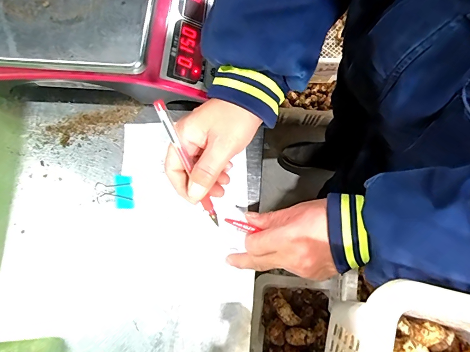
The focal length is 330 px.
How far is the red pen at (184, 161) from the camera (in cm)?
30.7
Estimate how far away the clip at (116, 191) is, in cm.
38.8
